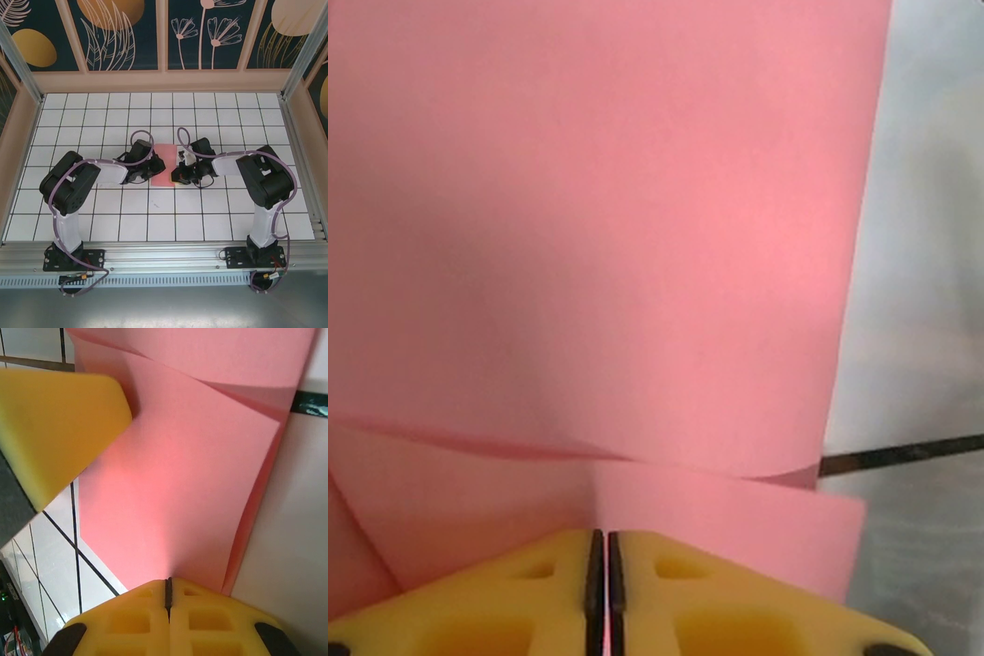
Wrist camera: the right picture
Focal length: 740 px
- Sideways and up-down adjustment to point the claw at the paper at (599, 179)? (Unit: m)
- 0.001 m left, then 0.043 m up.
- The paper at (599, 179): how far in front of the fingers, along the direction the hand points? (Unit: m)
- 0.022 m.
